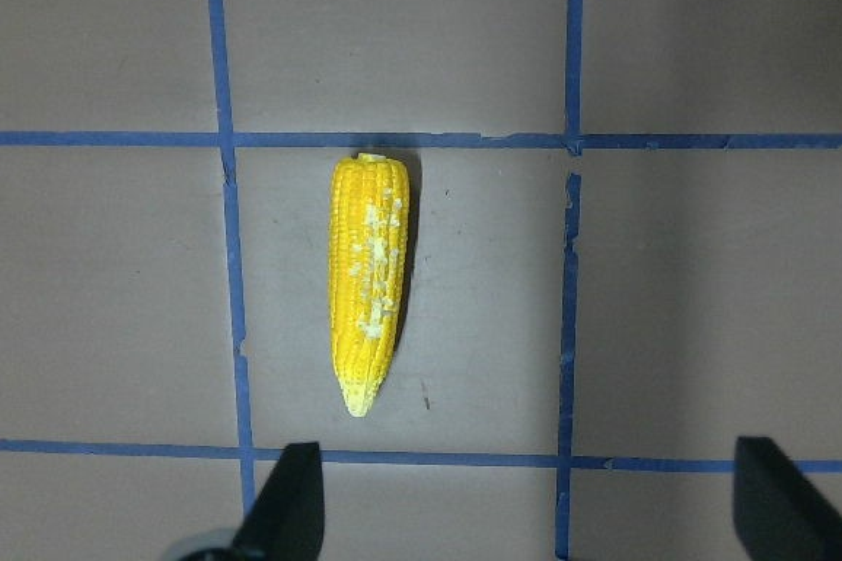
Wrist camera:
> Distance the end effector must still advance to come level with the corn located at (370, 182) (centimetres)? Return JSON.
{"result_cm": 27.4}
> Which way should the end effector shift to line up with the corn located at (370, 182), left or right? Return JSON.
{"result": "left"}
